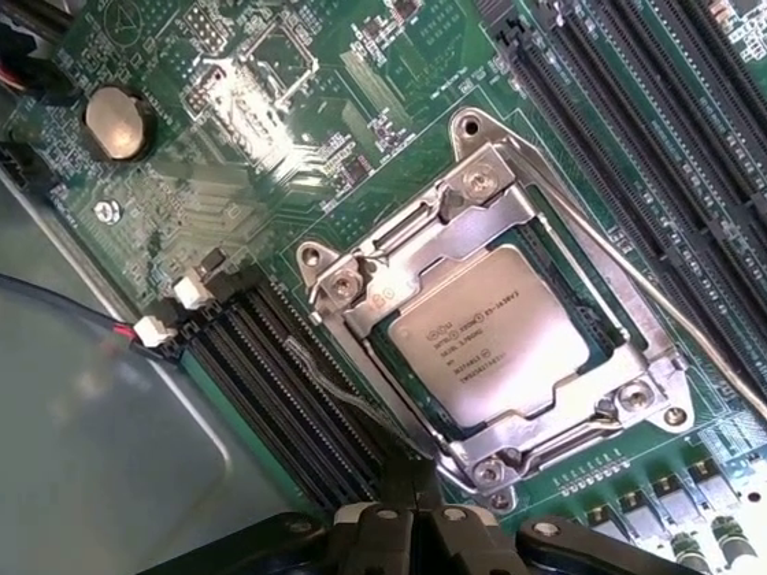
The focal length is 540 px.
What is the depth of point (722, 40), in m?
0.12
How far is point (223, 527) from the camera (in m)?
0.17
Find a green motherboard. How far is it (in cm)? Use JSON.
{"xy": [273, 152], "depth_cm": 15.4}
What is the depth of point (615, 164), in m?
0.13
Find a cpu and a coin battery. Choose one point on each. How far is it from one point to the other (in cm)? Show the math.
Cpu: pixel (484, 341), depth ≈ 14.6 cm
Coin battery: pixel (115, 122), depth ≈ 15.8 cm
Offset in the image plane ≈ 12.4 cm
Depth offset = 15.8 - 14.6 = 1.2 cm
Straight-line distance = √(offset in the image plane² + depth offset²) = √(12.4² + 1.2²) = 12.5 cm
